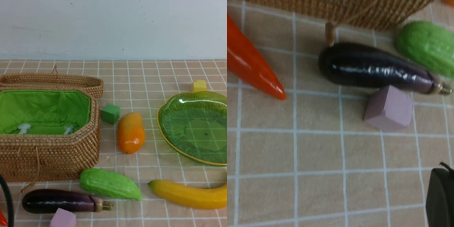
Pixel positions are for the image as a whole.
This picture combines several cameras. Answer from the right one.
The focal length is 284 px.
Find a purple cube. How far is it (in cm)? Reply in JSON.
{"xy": [389, 108], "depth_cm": 27.3}
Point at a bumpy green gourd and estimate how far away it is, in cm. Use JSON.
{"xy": [437, 50], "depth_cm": 32.0}
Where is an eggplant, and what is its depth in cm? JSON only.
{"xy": [377, 70], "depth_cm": 27.1}
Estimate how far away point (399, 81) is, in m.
0.286
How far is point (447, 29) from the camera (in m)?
0.406
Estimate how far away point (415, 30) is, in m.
0.318
